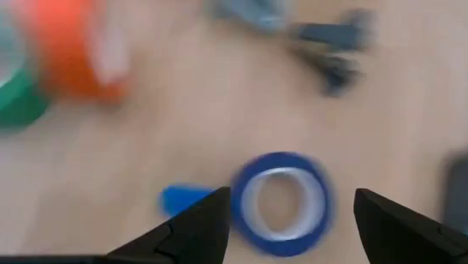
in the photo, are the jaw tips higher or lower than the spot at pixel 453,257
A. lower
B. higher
B. higher

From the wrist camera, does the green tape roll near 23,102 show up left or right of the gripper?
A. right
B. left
B. left

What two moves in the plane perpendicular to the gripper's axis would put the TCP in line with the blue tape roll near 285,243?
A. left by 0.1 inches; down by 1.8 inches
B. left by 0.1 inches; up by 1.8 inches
A. left by 0.1 inches; down by 1.8 inches

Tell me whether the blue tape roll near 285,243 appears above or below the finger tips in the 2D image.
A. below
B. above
A. below

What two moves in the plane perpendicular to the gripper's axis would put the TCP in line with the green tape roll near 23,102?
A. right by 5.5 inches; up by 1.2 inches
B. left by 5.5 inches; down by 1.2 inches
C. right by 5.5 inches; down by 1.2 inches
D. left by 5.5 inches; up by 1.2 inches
D. left by 5.5 inches; up by 1.2 inches

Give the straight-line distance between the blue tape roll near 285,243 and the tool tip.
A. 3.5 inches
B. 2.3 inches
B. 2.3 inches

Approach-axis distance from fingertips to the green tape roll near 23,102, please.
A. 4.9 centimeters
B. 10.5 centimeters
A. 4.9 centimeters

